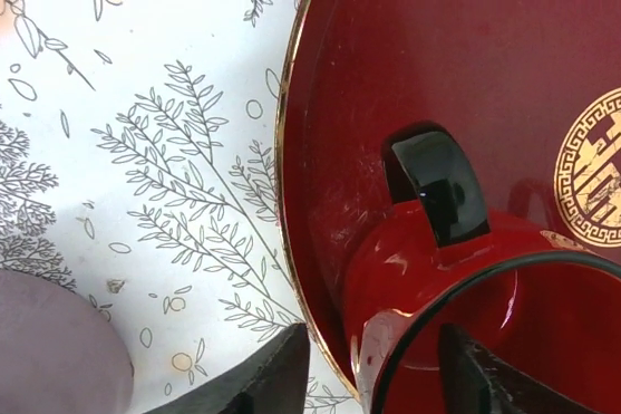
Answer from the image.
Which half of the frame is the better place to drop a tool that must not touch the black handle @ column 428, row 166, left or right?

left

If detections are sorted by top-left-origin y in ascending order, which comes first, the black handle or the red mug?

the black handle

